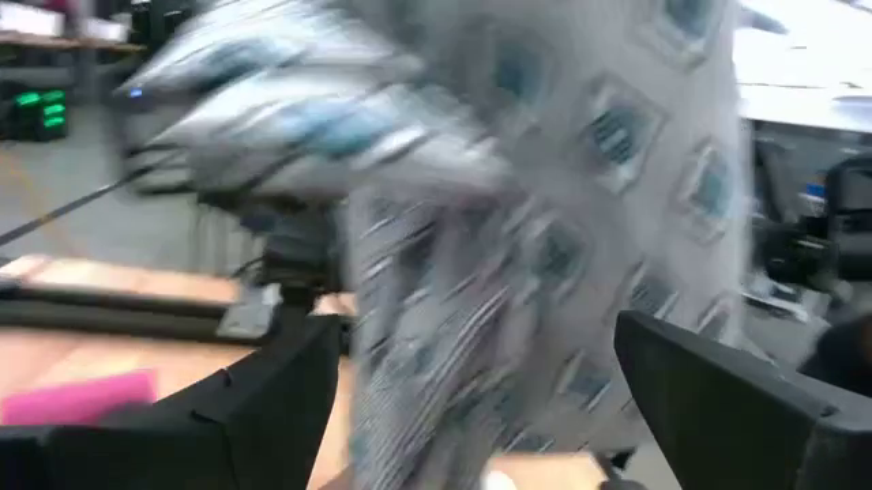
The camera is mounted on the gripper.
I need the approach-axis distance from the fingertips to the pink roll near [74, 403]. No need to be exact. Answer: The pink roll near [74, 403]: 212 millimeters.
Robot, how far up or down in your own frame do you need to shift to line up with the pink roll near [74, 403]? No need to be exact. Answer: Roughly 199 millimeters down.
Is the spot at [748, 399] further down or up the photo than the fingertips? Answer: In the photo, the spot at [748, 399] appears further down.
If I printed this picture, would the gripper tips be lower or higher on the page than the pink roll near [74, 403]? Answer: The gripper tips are higher in the picture.
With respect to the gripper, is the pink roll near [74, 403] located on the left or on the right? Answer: Hmm, left.
